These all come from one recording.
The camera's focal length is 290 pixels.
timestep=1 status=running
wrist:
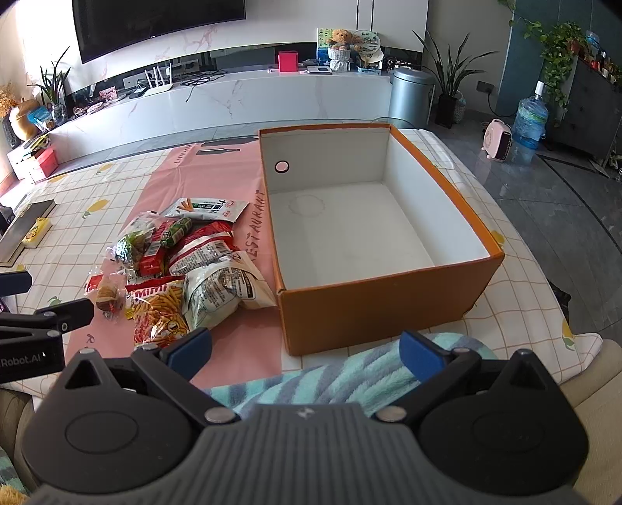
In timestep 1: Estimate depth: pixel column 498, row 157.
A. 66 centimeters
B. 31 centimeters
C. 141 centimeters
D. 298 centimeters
C

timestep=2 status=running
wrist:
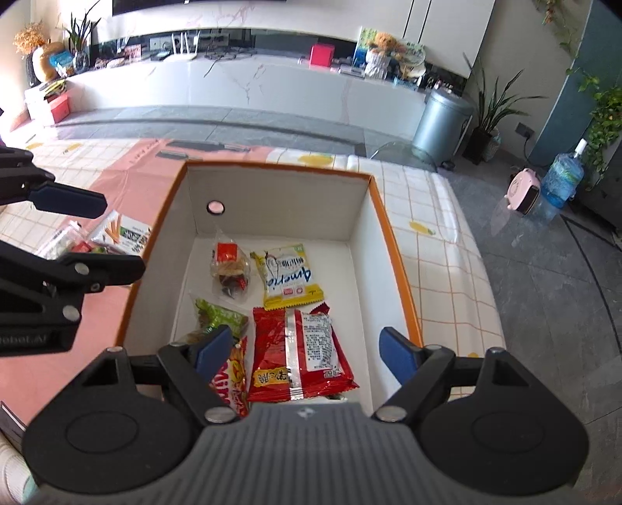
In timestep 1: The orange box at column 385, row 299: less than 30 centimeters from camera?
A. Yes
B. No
A

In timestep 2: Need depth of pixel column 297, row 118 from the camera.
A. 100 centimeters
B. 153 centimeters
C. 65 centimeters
B

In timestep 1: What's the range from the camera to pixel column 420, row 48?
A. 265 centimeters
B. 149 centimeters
B

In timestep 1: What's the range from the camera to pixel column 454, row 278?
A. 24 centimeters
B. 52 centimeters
A

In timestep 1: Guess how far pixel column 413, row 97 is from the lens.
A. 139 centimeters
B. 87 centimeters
A

